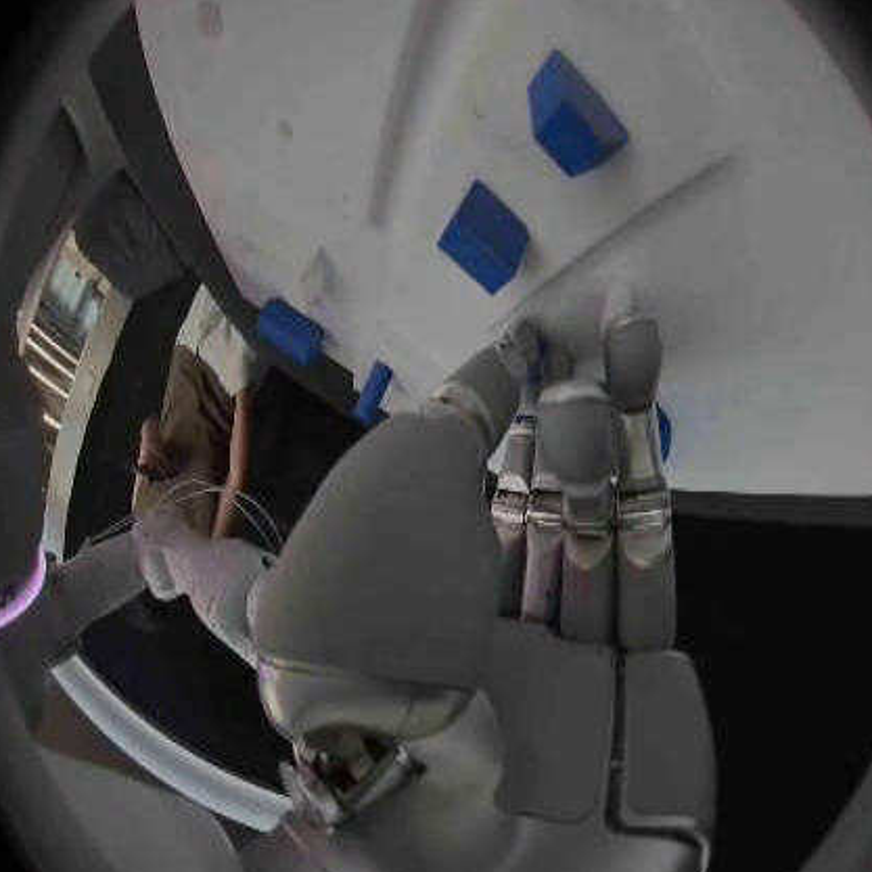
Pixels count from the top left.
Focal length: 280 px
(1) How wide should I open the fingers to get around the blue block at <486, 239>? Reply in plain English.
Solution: To grasp the blue block at <486, 239>, the gripper must open about 20 millimetres.
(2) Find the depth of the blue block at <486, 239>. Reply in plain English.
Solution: Relative to the camera, the blue block at <486, 239> sits at a depth of 64 millimetres.
